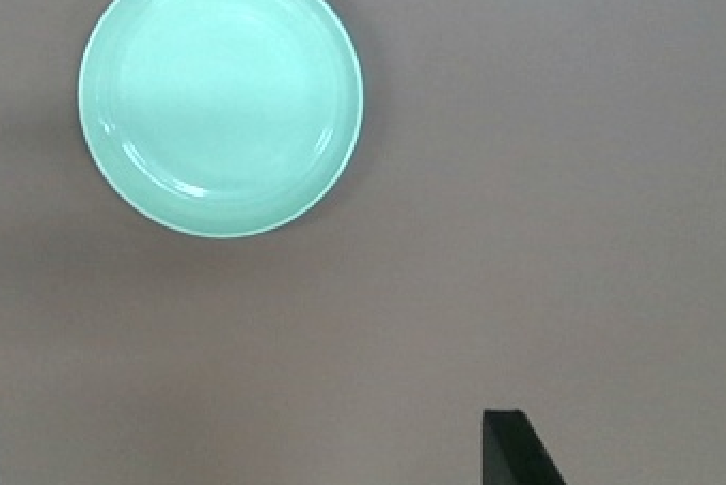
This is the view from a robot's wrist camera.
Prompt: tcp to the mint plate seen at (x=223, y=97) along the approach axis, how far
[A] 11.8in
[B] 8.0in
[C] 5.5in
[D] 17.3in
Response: D

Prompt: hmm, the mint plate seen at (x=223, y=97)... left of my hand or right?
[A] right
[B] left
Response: B

